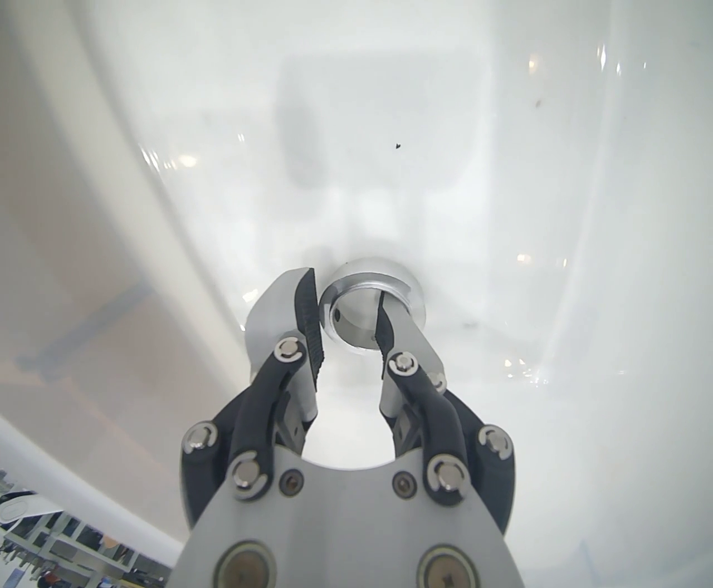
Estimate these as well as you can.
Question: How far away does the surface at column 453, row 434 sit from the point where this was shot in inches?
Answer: Roughly 2.7 inches

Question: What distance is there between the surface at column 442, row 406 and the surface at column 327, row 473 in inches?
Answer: Roughly 1.4 inches

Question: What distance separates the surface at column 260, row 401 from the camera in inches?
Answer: Roughly 2.9 inches

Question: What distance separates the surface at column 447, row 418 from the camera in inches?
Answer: Roughly 2.8 inches

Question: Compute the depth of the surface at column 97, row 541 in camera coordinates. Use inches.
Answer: Roughly 100.3 inches

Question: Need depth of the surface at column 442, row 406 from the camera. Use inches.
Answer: Roughly 2.9 inches

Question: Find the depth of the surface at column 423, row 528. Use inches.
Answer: Roughly 2.1 inches

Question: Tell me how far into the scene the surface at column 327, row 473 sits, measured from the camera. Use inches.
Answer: Roughly 2.4 inches

